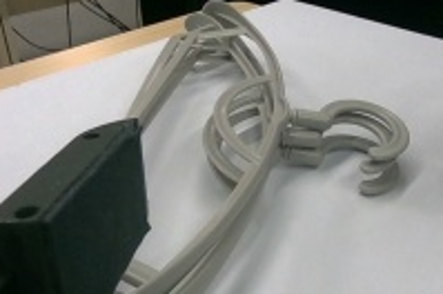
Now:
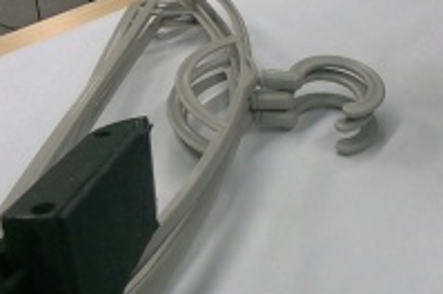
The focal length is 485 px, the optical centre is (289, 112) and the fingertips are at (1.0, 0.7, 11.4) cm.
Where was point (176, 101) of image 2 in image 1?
[213, 130]
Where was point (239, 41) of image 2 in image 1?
[273, 80]
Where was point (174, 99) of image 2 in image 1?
[211, 128]
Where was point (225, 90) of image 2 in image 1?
[257, 124]
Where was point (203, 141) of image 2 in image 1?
[236, 170]
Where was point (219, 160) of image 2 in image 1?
[252, 191]
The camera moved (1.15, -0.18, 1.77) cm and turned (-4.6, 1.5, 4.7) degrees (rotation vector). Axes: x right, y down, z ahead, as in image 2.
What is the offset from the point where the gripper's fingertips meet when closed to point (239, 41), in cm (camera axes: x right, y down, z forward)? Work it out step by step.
In image 1: (273, 80)
Lens distortion: small
With the camera's turn undone = (273, 80) rotated by (4.6, -1.5, -4.7) degrees = (256, 43)
Disparity in x = 256 - 239 = 17 px
Pixels from centre = 256 - 289 = -33 px
Depth = (focal length × move right - pixels from centre × move ahead) / disparity = (485 × 1.15 - (-33) × 1.77) / 17 = (557.75 - (-58.41)) / 17 = 616.16 / 17 = 36.2 cm
Right of the camera = (x - centre x) × depth / focal length = (239 - 289) × 36.2 / 485 = -3.7 cm
Down from the camera = (y - centre y) × depth / focal length = (41 - 112) × 36.2 / 485 = -5.3 cm
Offset = (right, down, depth) - fingertips = (-3.7, -5.3, 36.2) - (1.0, 0.7, 11.4) = (-4.7, -6.0, 24.8) cm
Between the fingers? no
